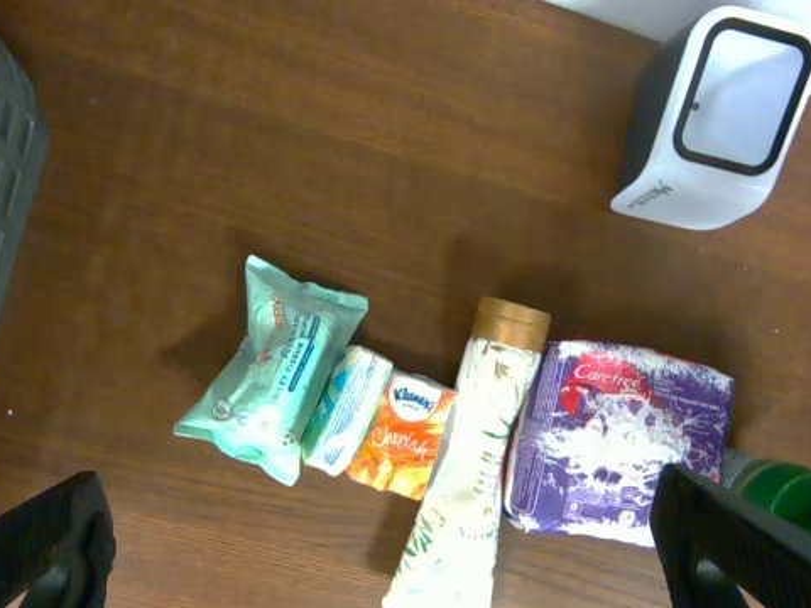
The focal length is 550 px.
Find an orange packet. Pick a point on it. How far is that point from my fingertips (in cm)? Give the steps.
Where the fingertips would meet: at (380, 499), depth ≈ 9.5 cm
Orange packet: at (392, 463), depth ≈ 34.6 cm
Ahead = object depth − fingertip depth = 34.6 − 9.5 = 25.1 cm
Right of the fingertips ≈ 0.5 cm
Down from the fingertips ≈ 6.6 cm
Straight-line distance = √(ahead² + right² + down²) = √(25.1² + 0.5² + 6.6²) = 26.0 cm
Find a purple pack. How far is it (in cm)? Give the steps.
Pixel: (629, 406)
Edge pixels: (518, 428), (720, 462)
Size in the image = √((720 − 518)² + (462 − 428)²) = 205 px
True size ≈ 13.0 cm
Depth = focal length × true size / size in the image = 550 × 13.0 / 205 = 34.9 cm
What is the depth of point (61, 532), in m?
0.081
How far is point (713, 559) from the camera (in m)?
0.078
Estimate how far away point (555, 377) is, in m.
0.342
